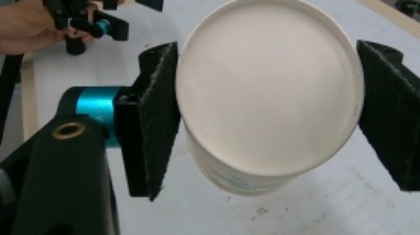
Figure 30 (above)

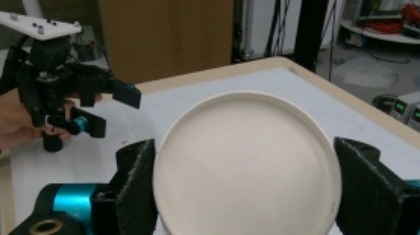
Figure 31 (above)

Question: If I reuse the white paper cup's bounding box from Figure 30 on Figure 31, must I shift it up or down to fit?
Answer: down

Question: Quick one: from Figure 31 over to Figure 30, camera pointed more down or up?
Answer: down

